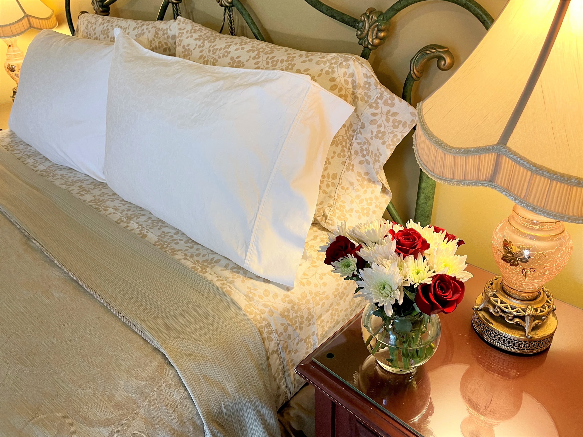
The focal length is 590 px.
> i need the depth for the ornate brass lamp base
roughly 107.2 centimeters
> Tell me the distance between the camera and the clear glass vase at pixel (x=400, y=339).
roughly 100.7 centimeters
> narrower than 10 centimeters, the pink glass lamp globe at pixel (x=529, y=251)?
no
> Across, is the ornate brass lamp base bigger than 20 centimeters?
no
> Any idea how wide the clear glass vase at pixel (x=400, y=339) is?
roughly 13.5 centimeters
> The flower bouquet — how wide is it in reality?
roughly 25.1 centimeters
